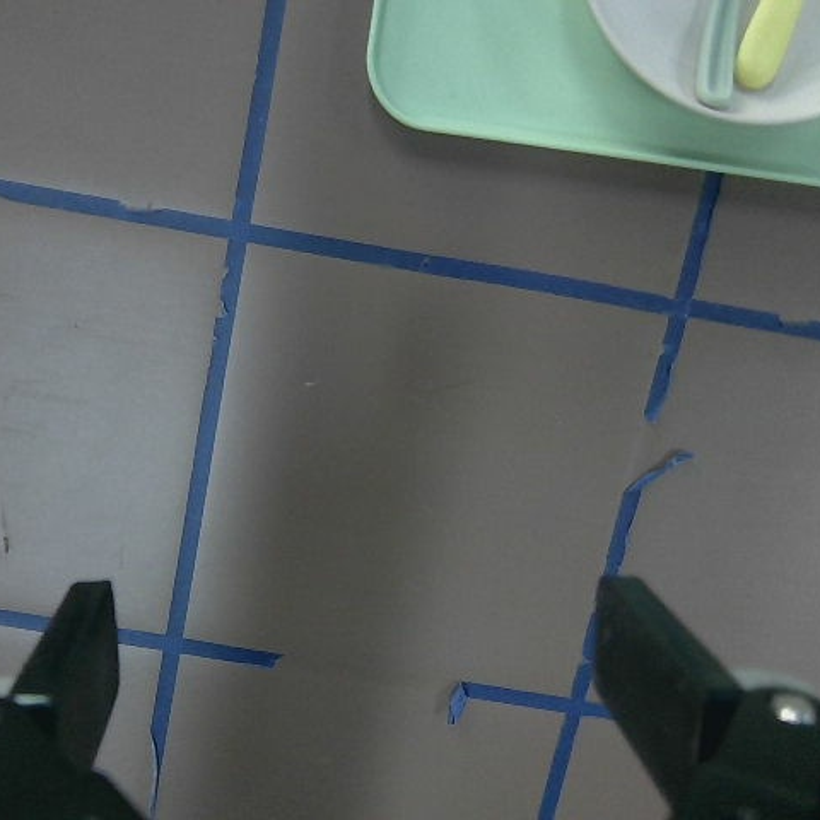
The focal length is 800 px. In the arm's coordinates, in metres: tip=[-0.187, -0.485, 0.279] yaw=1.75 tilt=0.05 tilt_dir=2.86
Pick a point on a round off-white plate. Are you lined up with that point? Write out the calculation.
Round off-white plate: at (655, 35)
Spot straight below the gripper: (316, 397)
Offset right in the picture ~ 0.171 m
Offset up in the picture ~ 0.182 m
Picture right, in the arm's axes = (cos(yaw), sin(yaw)) = (cos(1.75), sin(1.75)) = (-0.178, 0.984)
Picture up, in the arm's axes = (-sin(yaw), cos(yaw)) = (-0.984, -0.178)
Move = offset right * picture right + offset up * picture up = 0.171 * (-0.178, 0.984) + 0.182 * (-0.984, -0.178) = (-0.210, 0.136) m
Goal = tip + move = (-0.187, -0.485) + (-0.210, 0.136) = (-0.397, -0.349) m
Distance to move = sqrt((-0.210)**2 + 0.136**2) = 0.250 m
Lined up (within 0.02 m)? 0.250 >= 0.02, so no
